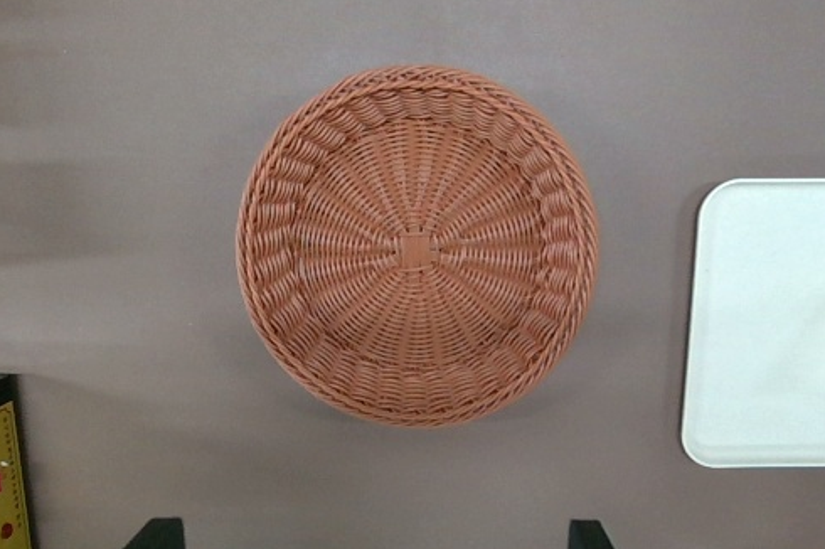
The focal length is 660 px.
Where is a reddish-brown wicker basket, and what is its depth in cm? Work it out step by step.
Location: (416, 243)
Edges: (238, 245), (596, 245)
Apparent size = 596 - 238 = 358 px
Physical size: about 29.0 cm
Depth = focal length * physical size / apparent size = 660 * 29.0 / 358 = 53.5 cm
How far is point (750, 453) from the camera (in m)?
0.615
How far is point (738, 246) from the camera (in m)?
0.574
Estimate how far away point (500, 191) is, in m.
0.556
